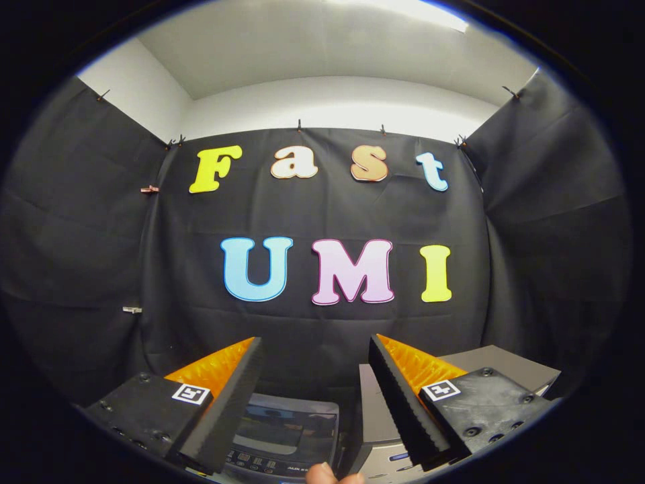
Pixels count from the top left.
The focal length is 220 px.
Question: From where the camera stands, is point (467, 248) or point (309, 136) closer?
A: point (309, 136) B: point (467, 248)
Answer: B

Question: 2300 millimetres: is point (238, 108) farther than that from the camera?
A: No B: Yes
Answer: A

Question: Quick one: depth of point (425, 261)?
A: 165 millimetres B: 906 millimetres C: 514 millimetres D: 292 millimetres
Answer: B

